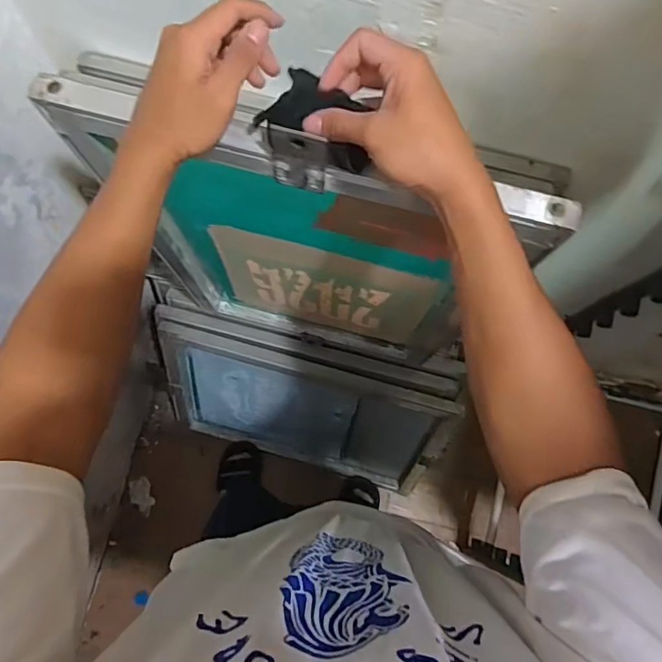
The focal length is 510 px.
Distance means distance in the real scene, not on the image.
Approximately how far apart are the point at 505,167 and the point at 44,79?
21.27 inches

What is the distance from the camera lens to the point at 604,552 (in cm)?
28.8

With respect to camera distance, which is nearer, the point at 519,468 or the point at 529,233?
the point at 519,468

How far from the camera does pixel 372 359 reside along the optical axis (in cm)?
105.1

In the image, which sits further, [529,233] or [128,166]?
[529,233]

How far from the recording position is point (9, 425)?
31.9 centimetres

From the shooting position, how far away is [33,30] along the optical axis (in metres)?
0.690

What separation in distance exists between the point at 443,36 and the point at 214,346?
0.782 meters

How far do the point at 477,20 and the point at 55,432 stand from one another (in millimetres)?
528

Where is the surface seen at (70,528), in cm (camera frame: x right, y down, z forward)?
(-15.1, 11.4, 29.5)

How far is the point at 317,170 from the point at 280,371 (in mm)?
789

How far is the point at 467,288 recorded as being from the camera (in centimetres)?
36.5

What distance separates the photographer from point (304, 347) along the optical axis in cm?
106.8

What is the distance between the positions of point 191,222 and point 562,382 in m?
0.513

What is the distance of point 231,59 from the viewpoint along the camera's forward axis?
36.7 centimetres

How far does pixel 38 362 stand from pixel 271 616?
0.729 ft

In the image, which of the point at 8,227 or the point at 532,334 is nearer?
the point at 532,334

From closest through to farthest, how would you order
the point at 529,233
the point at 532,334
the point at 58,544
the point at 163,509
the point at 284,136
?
the point at 58,544 < the point at 532,334 < the point at 284,136 < the point at 529,233 < the point at 163,509

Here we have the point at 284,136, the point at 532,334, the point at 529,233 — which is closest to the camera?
the point at 532,334

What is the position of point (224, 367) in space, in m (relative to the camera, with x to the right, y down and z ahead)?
(-0.251, 0.086, 1.194)

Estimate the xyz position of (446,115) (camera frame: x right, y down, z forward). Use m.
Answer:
(0.077, -0.144, 0.341)

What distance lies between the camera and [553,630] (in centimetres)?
28.2

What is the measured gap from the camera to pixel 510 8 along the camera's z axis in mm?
489
